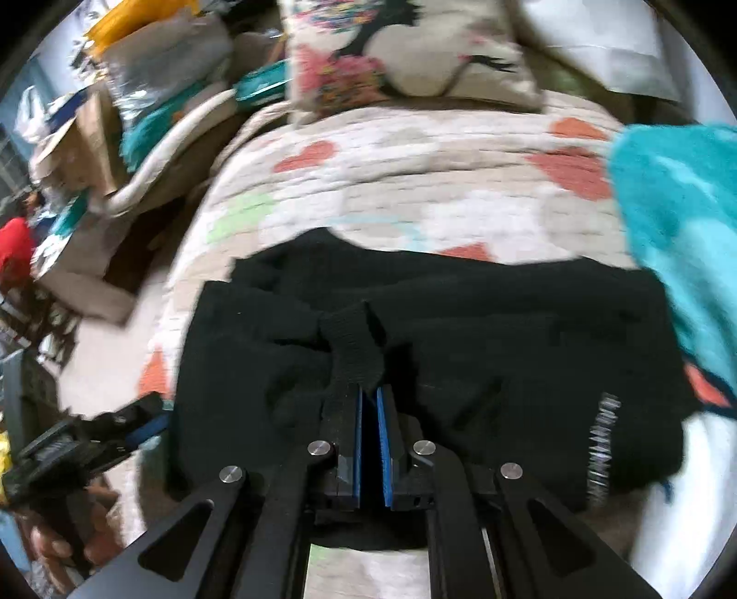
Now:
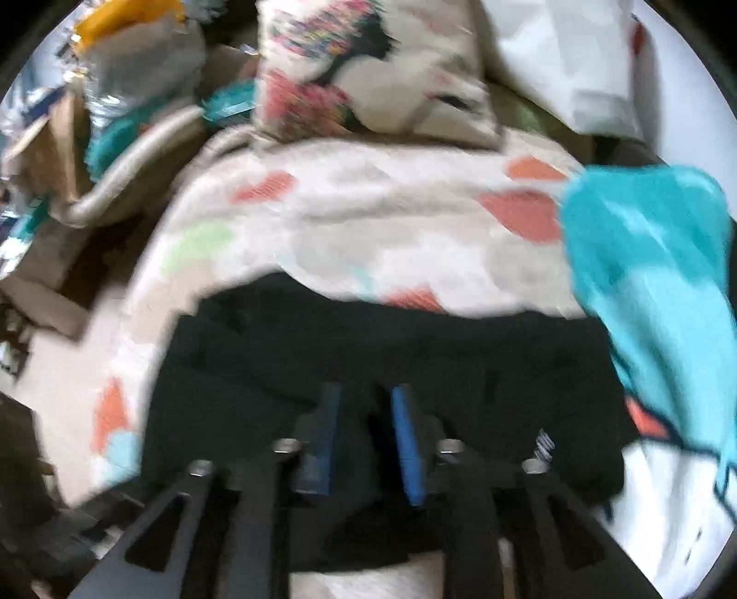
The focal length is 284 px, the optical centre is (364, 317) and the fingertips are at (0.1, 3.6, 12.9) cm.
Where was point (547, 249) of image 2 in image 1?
[598, 205]
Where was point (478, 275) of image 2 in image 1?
[531, 232]
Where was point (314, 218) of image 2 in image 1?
[358, 179]
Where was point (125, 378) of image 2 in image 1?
[166, 347]
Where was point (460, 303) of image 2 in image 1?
[514, 257]
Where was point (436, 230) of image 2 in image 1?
[484, 186]
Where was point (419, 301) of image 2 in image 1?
[471, 255]
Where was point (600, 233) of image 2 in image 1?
[651, 187]
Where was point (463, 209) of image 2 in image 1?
[509, 166]
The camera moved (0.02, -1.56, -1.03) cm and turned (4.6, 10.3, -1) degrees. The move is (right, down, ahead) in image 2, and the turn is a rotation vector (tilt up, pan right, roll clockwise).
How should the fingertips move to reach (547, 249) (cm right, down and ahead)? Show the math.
In image 1: (598, 205)
Lens distortion: too large to triangulate
Depth: about 23.4 cm
Right of the camera: about 18.2 cm
Down from the camera: about -6.8 cm
From the fingertips = (right, down, depth) - fingertips = (18.2, -6.8, 23.4) - (0.1, 3.6, 12.9) = (18.1, -10.4, 10.5) cm
If I closed now, would that point be between the fingertips? no
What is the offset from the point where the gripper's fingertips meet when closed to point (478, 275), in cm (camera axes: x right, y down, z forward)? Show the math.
In image 1: (531, 232)
Lens distortion: too large to triangulate
Depth: about 23.4 cm
Right of the camera: about 10.0 cm
Down from the camera: about -3.7 cm
From the fingertips = (right, down, depth) - fingertips = (10.0, -3.7, 23.4) - (0.1, 3.6, 12.9) = (9.9, -7.3, 10.5) cm
If I closed now, would that point be between the fingertips? no
